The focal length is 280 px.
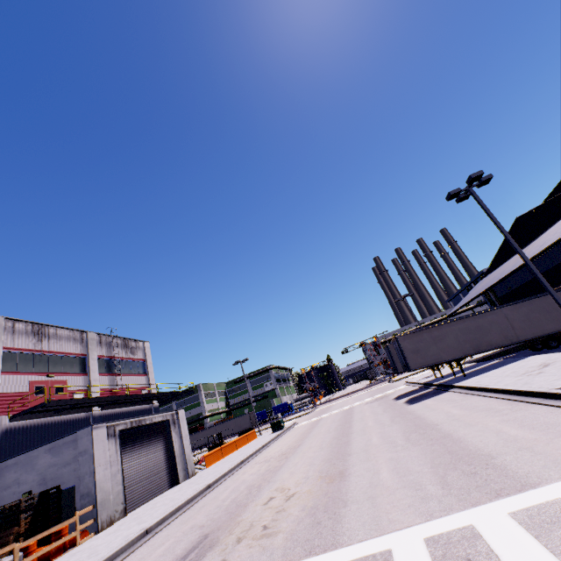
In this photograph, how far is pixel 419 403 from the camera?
1780 centimetres

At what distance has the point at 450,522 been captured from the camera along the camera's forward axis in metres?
4.88

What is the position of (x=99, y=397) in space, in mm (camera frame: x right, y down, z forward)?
(-14388, 9302, 22297)

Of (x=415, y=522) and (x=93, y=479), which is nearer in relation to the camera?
(x=415, y=522)

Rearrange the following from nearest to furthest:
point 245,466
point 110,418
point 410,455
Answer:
point 410,455, point 245,466, point 110,418

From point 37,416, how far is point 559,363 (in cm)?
3190

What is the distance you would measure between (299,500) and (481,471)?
5244 mm

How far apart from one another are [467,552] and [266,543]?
15.3 ft

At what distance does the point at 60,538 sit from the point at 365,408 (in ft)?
73.5

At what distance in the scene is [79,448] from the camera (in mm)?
15070

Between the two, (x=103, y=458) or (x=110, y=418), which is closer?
(x=103, y=458)

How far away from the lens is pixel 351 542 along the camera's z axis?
5.41 meters

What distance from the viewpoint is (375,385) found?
58.5 m

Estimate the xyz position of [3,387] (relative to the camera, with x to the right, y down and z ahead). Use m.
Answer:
(-19.09, 7.33, 19.30)

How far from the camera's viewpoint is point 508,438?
7.44 meters

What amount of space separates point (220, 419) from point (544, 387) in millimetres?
81720

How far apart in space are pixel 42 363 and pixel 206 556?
23.0m

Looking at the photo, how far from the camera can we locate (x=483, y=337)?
20391 millimetres

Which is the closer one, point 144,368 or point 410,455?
point 410,455

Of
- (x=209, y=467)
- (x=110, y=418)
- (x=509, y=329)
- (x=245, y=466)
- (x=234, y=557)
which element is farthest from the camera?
(x=110, y=418)

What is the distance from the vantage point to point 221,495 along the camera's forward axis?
43.1 ft

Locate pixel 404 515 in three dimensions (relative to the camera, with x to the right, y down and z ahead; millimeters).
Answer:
(2489, 4723, 5629)

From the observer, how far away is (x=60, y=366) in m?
23.8
